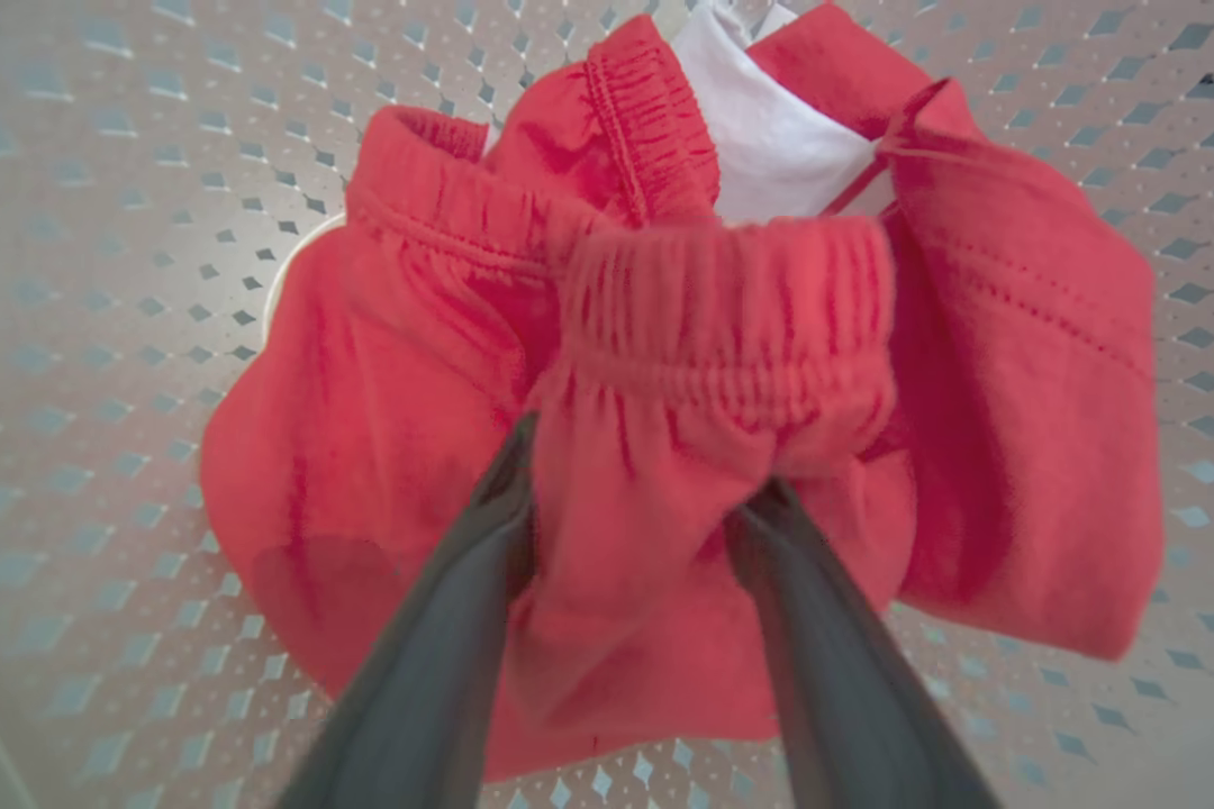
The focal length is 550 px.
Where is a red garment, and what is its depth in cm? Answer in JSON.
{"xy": [967, 462], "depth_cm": 9.8}
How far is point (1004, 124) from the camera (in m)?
0.169
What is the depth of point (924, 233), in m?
0.097
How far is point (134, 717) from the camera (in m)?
0.100
